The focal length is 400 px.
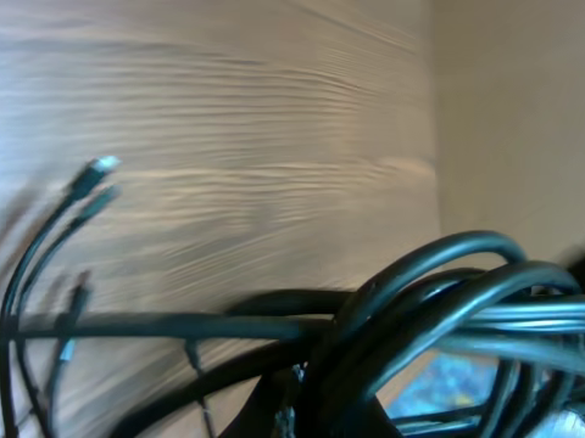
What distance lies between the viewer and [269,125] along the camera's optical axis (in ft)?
1.55

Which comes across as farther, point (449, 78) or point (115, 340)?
point (449, 78)

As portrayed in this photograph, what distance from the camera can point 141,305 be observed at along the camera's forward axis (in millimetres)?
356

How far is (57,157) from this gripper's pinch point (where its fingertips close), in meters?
0.29

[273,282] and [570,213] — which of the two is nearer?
[273,282]

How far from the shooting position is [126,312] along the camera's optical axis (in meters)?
0.34

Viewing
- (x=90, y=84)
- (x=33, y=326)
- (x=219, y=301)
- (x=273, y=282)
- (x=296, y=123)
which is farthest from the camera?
(x=296, y=123)

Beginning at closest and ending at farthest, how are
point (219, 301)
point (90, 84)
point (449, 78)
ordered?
1. point (90, 84)
2. point (219, 301)
3. point (449, 78)

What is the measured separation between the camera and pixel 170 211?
0.38 metres

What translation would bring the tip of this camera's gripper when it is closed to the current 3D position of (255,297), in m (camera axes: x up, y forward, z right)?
(-0.055, 0.355, -0.047)

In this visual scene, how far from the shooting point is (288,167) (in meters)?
0.49

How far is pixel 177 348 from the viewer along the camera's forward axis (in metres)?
0.38

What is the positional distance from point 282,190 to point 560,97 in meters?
0.55

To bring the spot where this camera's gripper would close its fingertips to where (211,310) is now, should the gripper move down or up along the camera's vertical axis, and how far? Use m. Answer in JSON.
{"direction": "down", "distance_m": 0.060}

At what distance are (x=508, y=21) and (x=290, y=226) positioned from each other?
59.1cm

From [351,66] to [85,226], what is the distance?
44.1cm

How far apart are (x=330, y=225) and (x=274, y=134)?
156 millimetres

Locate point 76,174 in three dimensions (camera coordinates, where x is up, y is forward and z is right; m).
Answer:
(0.034, 0.318, -0.167)

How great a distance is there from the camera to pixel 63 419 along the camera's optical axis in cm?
31.0

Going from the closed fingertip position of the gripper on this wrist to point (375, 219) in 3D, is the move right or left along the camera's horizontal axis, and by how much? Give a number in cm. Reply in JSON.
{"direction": "right", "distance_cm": 13.2}

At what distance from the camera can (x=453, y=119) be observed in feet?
2.62

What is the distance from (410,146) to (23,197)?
2.039 feet

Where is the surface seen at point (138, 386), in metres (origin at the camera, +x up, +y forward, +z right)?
(-0.146, 0.353, -0.134)

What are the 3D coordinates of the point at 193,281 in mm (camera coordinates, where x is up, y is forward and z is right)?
(-61, 393, -96)

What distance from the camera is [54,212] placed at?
1.006 feet

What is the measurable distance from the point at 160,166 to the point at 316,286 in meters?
0.26

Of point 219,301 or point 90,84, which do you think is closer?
point 90,84
